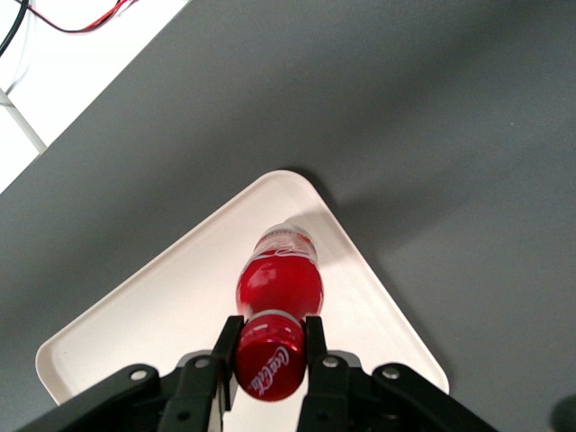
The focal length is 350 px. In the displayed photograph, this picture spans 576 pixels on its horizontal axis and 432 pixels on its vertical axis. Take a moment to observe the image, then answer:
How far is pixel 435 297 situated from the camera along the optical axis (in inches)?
12.00

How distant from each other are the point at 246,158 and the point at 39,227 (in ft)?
0.776

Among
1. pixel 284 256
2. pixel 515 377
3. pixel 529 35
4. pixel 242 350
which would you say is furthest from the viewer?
pixel 515 377

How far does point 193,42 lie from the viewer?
310 millimetres

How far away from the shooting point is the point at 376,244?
307 millimetres

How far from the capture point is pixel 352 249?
309 mm

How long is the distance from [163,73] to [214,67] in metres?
0.050

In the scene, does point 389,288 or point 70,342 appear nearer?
point 389,288

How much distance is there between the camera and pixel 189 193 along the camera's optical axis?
32.9 cm

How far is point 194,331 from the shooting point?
342 millimetres

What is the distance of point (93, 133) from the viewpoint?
1.106 feet

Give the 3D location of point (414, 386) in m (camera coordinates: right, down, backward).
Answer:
(0.034, 0.047, -0.095)

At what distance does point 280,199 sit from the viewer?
0.313 metres

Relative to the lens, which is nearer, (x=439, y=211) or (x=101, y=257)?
(x=439, y=211)

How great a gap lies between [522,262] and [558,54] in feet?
0.546

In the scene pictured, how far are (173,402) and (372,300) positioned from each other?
0.250m

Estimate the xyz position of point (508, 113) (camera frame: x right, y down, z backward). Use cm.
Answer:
(17.5, -8.3, -27.7)

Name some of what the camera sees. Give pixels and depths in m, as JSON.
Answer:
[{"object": "tray", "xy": [163, 297], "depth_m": 0.344}, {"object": "bottle", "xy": [277, 288], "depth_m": 0.160}]
